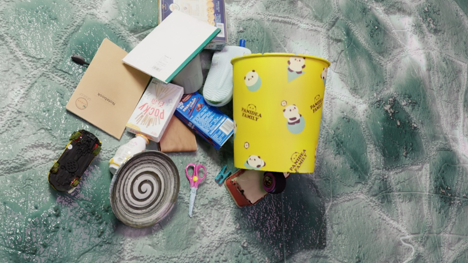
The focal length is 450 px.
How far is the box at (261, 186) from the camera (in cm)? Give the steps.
Edge pixels: (232, 198), (290, 173)
Actual span across the line of sight ≈ 16.4 cm
Span in the image = √((290 − 232)² + (198 − 173)²) = 63 px
Depth = focal length × actual span / span in the image = 450 × 16.4 / 63 = 117.1 cm
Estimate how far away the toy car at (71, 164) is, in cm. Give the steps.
Edge pixels: (92, 133), (55, 189)
Actual span across the line of sight ≈ 14.6 cm
Span in the image = √((92 − 55)² + (189 − 133)²) = 67 px
Depth = focal length × actual span / span in the image = 450 × 14.6 / 67 = 98.1 cm
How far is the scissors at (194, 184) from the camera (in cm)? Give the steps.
Edge pixels: (187, 165), (191, 217)
Actual span across the line of sight ≈ 12.9 cm
Span in the image = √((191 − 187)² + (217 − 165)²) = 52 px
Depth = focal length × actual span / span in the image = 450 × 12.9 / 52 = 111.6 cm
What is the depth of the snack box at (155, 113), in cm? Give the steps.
Edge pixels: (171, 83), (144, 135)
Actual span across the line of sight ≈ 14.3 cm
Span in the image = √((171 − 144)² + (135 − 83)²) = 59 px
Depth = focal length × actual span / span in the image = 450 × 14.3 / 59 = 109.1 cm
